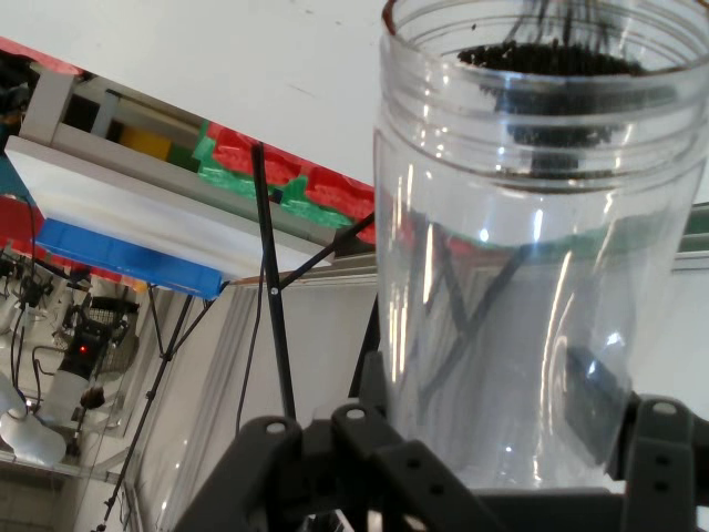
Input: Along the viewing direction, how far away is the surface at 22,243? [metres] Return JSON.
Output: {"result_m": 2.7}
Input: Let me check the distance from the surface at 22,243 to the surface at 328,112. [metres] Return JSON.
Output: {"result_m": 2.5}
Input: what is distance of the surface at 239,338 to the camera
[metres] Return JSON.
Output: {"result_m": 2.8}
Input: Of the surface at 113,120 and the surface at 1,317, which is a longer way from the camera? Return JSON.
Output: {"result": "surface at 1,317"}
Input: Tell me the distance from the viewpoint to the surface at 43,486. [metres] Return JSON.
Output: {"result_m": 4.9}
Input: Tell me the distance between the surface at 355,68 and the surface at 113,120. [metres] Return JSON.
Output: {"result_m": 2.5}
